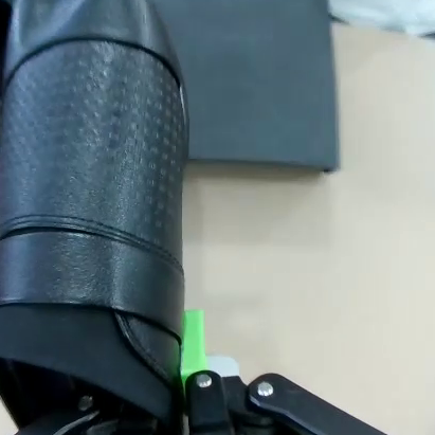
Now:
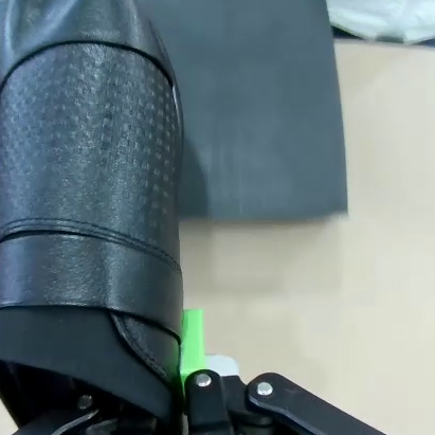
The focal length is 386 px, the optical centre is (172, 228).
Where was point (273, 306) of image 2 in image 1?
[265, 261]
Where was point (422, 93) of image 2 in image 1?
[417, 76]
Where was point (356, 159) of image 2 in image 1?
[350, 129]
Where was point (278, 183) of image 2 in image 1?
[276, 135]
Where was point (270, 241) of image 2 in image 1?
[264, 198]
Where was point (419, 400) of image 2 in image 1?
[408, 369]
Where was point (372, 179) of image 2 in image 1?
[365, 148]
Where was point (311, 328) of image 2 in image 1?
[302, 286]
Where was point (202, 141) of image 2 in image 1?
[205, 91]
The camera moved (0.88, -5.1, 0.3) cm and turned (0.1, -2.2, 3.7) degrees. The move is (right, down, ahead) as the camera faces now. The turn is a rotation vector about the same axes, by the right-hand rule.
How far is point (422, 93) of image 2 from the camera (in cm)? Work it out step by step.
In image 1: (417, 76)
Lens distortion: too large to triangulate
Depth ~ 40.5 cm
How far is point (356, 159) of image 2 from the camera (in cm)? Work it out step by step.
In image 1: (350, 129)
Lens distortion: too large to triangulate
Depth ~ 39.7 cm
